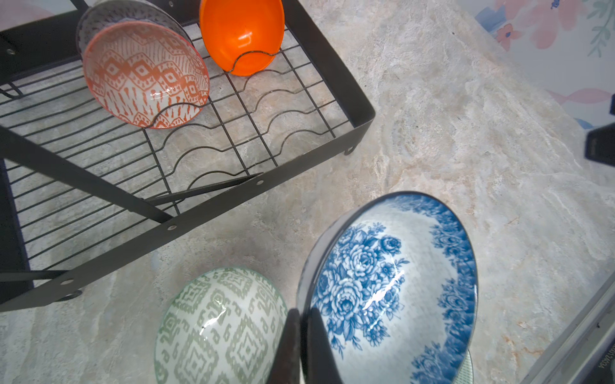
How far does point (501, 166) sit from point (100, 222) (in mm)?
549

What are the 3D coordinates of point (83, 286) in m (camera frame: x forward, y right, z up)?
(0.223, -0.229, -0.089)

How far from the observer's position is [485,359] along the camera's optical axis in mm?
253

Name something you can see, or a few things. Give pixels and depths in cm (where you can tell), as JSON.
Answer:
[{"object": "green-and-white patterned bowl", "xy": [219, 325]}, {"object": "blue-and-white floral bowl", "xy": [392, 285], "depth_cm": 14.7}]

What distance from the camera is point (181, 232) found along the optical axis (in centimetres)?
23.3

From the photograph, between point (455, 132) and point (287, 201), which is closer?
point (287, 201)

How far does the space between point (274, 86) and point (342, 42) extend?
0.145 metres

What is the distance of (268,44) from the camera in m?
0.314

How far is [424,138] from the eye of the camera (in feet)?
1.071

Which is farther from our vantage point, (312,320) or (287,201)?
(287,201)

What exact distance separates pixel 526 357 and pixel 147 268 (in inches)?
18.10

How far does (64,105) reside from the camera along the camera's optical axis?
11.38 inches

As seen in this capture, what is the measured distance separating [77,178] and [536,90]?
1.982ft

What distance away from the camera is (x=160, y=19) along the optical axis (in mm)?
223

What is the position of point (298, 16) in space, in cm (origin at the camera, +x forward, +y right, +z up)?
(32.1, -0.7, 25.1)

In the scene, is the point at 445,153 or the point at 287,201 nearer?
the point at 287,201

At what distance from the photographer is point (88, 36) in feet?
0.674

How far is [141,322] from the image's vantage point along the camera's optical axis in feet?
0.763
